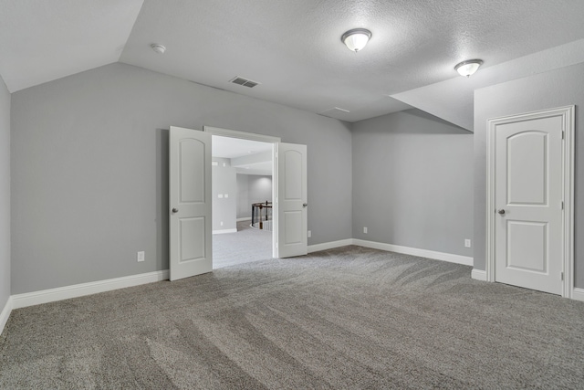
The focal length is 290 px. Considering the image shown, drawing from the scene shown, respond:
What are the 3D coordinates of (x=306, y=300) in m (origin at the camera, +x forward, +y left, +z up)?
(3.09, -0.15, -1.14)

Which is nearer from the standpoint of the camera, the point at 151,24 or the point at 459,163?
the point at 151,24

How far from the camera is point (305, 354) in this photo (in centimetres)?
204

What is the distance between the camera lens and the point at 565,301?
9.83 feet

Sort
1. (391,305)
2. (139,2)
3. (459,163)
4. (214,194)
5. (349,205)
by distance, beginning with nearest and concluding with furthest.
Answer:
(139,2) → (391,305) → (459,163) → (349,205) → (214,194)

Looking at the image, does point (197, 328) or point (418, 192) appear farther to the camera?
point (418, 192)

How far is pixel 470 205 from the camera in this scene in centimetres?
459

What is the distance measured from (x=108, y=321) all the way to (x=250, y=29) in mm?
2980

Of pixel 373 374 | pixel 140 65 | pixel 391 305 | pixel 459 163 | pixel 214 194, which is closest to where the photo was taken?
pixel 373 374

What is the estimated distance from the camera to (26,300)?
288cm

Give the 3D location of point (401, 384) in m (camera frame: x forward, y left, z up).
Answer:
(1.73, -0.66, -1.15)

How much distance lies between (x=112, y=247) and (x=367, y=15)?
11.9ft

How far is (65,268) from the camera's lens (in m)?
3.11

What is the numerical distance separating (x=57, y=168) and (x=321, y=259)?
3.81 meters

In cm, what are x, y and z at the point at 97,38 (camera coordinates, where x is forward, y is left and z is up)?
(261, 178, 143)

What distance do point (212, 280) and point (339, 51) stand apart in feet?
10.4

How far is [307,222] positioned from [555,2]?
14.0 ft

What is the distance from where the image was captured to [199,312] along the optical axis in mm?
2762

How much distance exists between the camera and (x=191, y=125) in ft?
13.3

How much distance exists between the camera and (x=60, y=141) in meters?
3.08

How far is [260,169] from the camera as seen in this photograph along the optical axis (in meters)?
11.9

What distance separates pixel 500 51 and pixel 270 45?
2397 millimetres

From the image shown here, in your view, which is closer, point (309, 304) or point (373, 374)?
point (373, 374)
